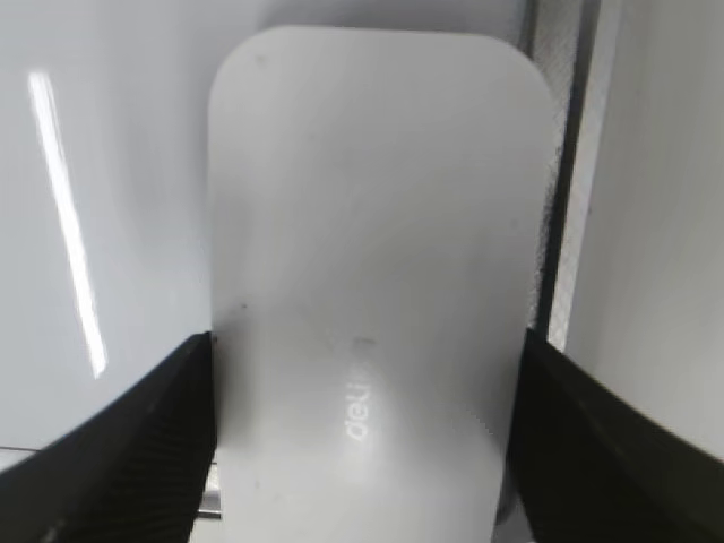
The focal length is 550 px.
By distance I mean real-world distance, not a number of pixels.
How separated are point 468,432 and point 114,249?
0.342 ft

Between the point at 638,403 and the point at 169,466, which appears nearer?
the point at 169,466

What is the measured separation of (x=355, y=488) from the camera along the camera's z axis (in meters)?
0.118

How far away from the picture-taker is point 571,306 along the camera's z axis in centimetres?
14.9

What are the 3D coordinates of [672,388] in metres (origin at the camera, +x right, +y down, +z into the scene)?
(0.086, 0.038, 0.156)

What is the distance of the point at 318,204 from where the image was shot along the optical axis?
10.3 cm

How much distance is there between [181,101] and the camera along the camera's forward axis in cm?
13.6

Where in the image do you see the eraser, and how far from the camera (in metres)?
[373,294], 0.107 metres

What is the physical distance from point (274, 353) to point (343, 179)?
3.8 cm

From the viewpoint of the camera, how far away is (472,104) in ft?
0.319

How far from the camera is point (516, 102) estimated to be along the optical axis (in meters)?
0.098

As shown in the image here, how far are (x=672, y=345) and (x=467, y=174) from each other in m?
0.090

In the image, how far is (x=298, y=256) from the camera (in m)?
0.106

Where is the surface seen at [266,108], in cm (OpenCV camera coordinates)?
(-1.8, -2.6, 10.0)

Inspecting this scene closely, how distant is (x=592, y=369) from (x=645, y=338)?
0.64 inches

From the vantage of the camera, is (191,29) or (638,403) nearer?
(191,29)

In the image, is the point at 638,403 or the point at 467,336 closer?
the point at 467,336

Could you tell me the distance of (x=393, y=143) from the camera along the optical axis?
0.323 feet
